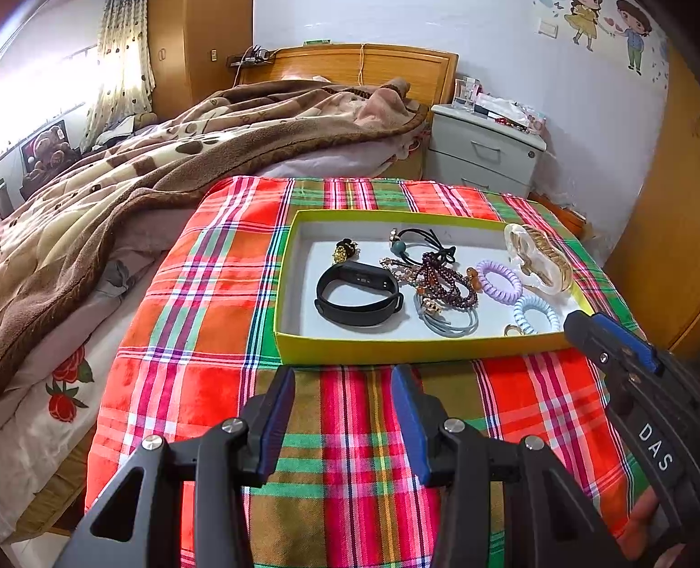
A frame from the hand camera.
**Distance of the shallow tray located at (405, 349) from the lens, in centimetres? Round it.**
17 centimetres

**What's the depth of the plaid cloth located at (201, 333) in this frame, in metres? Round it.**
0.19 metres

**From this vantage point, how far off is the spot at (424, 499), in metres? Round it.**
0.12 metres

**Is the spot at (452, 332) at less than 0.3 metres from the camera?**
yes

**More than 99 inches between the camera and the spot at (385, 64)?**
no

